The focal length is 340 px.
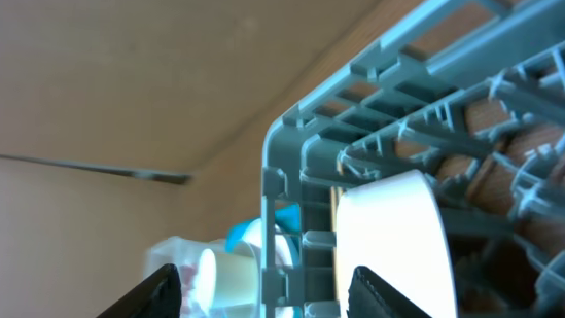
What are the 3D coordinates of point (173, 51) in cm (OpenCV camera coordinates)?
(-15.5, -15.2, 46.6)

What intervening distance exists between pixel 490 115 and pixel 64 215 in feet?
4.00

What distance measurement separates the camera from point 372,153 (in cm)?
25.7

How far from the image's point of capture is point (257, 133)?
612 millimetres

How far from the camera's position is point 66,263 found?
3.417 feet

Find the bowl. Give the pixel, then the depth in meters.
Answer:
[391, 245], 0.188 meters

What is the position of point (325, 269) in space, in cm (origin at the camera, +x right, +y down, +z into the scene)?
(4.2, 10.8, 33.0)

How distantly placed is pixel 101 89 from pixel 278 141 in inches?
14.86

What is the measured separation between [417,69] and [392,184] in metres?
0.09

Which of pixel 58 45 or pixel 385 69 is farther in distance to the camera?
pixel 58 45

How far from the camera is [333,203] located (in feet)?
1.15

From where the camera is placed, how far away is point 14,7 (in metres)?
0.38

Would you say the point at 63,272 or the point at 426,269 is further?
the point at 63,272

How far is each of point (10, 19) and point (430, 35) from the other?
0.48 meters

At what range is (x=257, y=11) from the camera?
1.319 feet

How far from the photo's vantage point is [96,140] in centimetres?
76.0

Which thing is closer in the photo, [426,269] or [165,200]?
[426,269]

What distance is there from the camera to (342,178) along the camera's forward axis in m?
0.31
